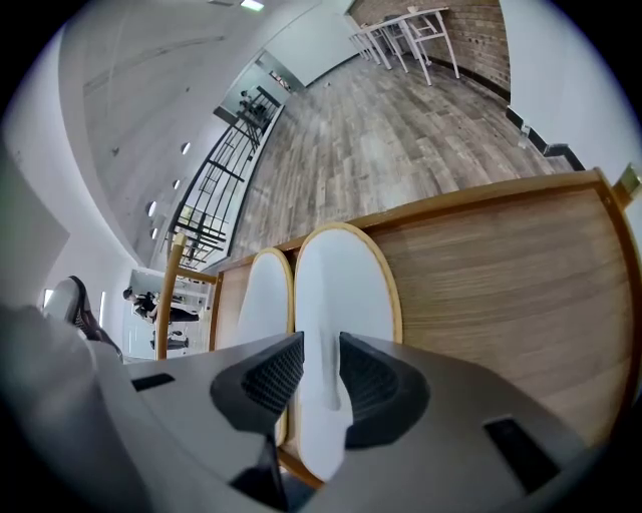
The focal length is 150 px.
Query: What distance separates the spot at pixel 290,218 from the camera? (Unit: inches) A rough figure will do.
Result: 57 inches
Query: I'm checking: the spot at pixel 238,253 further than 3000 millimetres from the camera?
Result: no
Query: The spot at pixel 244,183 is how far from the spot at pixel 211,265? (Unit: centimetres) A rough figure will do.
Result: 182 centimetres
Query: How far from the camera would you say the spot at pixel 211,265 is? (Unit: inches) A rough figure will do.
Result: 108 inches
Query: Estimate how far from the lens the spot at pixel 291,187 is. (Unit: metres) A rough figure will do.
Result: 1.61 metres
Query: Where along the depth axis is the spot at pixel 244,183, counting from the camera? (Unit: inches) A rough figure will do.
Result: 109 inches
